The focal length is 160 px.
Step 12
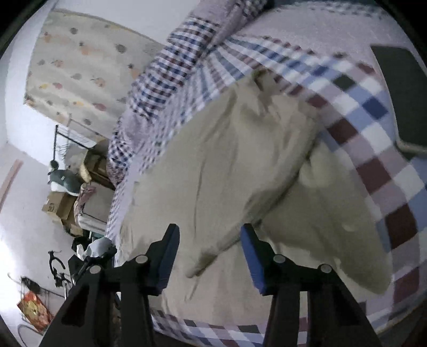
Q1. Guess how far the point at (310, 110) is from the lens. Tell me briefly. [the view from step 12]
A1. The estimated depth of the point at (310, 110) from the camera is 119 mm.

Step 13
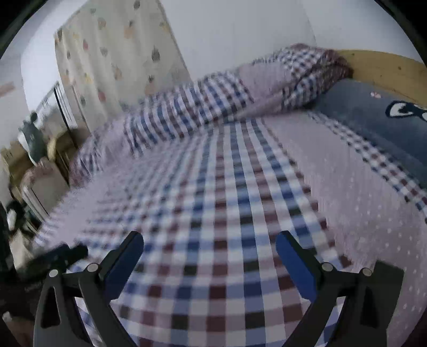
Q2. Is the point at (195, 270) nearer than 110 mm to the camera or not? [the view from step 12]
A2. no

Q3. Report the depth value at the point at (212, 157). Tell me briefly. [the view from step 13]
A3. The point at (212, 157) is at a depth of 525 mm.

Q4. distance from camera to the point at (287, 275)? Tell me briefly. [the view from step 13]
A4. The point at (287, 275) sits 185 mm from the camera.

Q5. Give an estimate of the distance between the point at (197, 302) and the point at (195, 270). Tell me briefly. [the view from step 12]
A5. Taking depth into account, the point at (197, 302) and the point at (195, 270) are 42 mm apart.

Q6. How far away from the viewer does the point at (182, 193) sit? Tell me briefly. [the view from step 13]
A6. Measured from the camera, the point at (182, 193) is 409 mm away.

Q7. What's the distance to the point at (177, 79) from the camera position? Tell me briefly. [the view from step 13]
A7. The estimated depth of the point at (177, 79) from the camera is 1026 mm.

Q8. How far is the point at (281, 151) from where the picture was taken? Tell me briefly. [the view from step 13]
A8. Along the camera's viewing axis, the point at (281, 151) is 443 mm out.

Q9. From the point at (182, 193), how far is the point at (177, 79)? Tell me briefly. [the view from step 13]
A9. The straight-line distance between the point at (182, 193) and the point at (177, 79) is 1029 mm.

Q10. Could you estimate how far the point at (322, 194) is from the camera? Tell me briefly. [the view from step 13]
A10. The point at (322, 194) has a depth from the camera of 289 mm.

